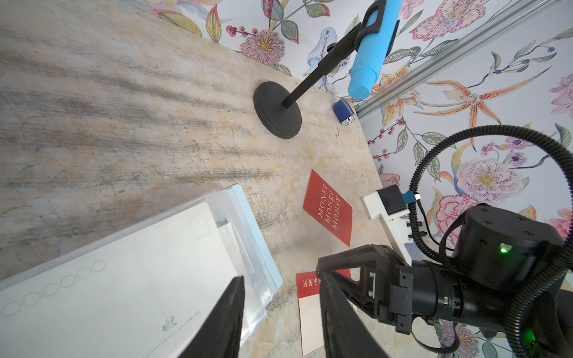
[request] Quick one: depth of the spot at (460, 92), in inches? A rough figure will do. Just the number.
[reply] 22
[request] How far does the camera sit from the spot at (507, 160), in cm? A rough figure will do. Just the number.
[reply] 49
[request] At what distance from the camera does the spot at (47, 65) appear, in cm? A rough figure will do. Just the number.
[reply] 19
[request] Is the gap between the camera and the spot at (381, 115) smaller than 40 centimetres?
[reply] No
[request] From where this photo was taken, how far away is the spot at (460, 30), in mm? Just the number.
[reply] 498
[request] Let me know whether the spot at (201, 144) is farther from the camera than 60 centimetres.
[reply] No
